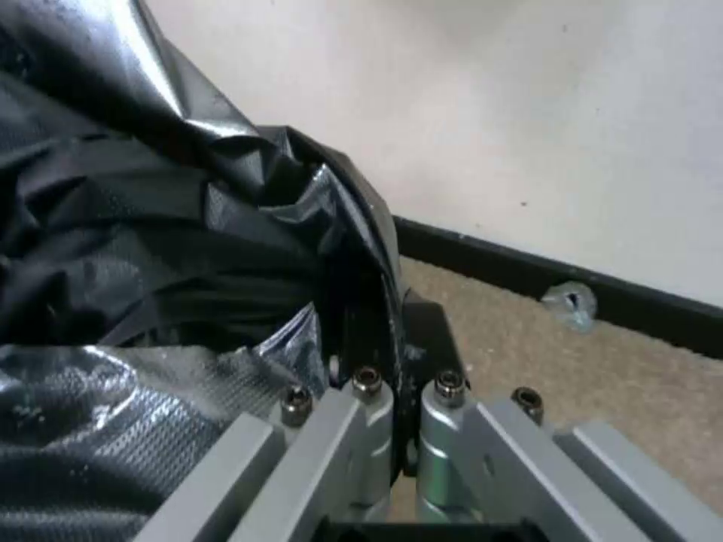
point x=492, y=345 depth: 482 millimeters
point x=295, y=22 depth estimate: 436 millimeters
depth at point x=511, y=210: 464 millimeters
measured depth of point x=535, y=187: 434 millimeters
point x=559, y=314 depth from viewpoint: 483 millimeters
